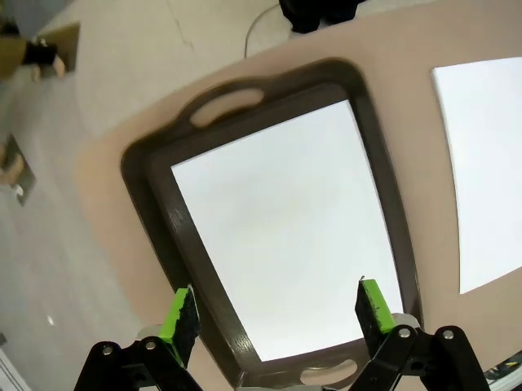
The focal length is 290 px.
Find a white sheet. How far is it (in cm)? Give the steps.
Position in the image: (281, 199)
Opposite edges: (216, 270), (380, 207)
Apparent span = √((380 − 216)² + (270 − 207)²) = 176 px
Real span ≈ 21.3 cm
Depth = focal length × real span ÷ apparent span = 290 × 21.3 ÷ 176 = 35.1 cm
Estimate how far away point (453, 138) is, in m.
0.284
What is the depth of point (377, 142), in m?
0.282
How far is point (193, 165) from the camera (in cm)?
33.2
